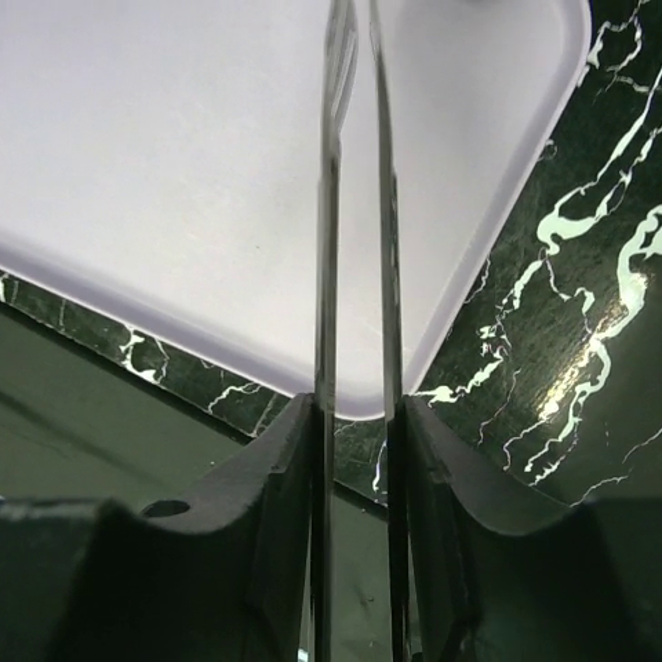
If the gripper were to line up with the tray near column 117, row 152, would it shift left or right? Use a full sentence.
Horizontally, the tray near column 117, row 152 is offset from the gripper to the left.

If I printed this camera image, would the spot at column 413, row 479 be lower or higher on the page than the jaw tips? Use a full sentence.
The spot at column 413, row 479 is lower in the camera image.

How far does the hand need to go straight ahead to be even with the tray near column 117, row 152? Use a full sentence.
Looking down the gripper's axis, the fingertips are behind the tray near column 117, row 152 by 15.4 centimeters.

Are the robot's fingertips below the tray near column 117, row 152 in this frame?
Yes.

